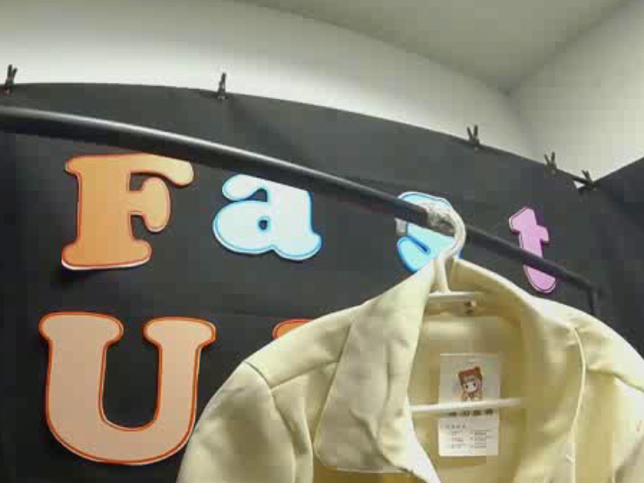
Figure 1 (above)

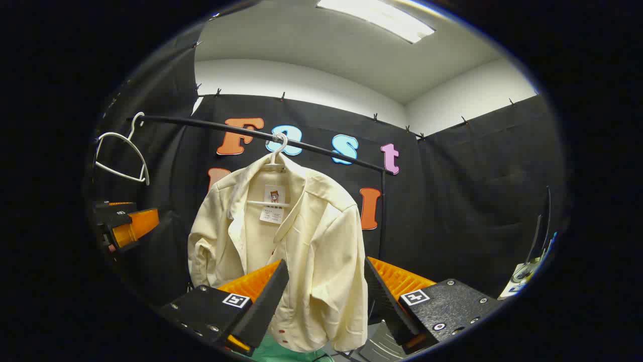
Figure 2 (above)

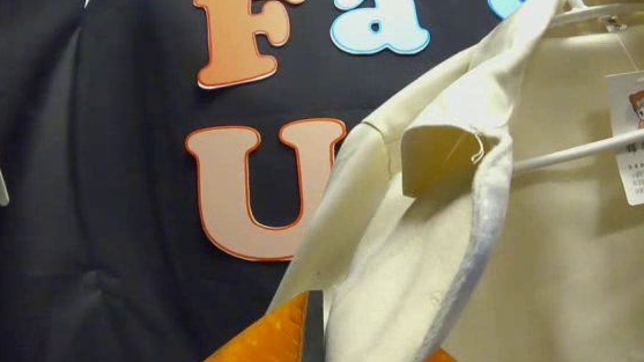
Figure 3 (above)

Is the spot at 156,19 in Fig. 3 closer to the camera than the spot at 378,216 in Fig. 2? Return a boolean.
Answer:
True
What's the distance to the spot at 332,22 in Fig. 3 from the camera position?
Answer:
29.6 inches
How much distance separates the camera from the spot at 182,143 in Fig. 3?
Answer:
29.1 inches
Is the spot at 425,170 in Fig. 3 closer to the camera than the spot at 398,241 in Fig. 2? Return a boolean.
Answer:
True
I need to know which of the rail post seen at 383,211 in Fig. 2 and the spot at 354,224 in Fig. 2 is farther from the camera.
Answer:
The rail post seen at 383,211 in Fig. 2
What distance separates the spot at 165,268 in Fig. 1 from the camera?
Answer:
33.3 inches
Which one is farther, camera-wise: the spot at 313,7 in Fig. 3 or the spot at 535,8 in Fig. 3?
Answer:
The spot at 313,7 in Fig. 3
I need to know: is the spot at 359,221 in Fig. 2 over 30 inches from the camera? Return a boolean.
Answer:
False
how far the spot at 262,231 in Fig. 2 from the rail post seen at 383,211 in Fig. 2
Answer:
16.0 inches
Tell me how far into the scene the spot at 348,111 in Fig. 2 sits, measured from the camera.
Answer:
46.9 inches
